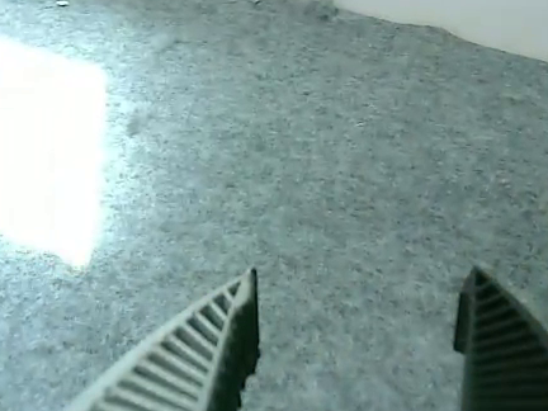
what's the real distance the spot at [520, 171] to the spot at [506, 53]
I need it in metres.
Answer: 0.11 metres
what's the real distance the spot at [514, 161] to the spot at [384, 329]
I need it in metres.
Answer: 0.13 metres
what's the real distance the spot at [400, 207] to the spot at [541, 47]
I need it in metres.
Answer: 0.18 metres
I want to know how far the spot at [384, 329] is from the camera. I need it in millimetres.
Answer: 238 millimetres
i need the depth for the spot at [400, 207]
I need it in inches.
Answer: 11 inches
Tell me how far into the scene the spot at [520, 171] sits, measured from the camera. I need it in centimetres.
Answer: 30 centimetres
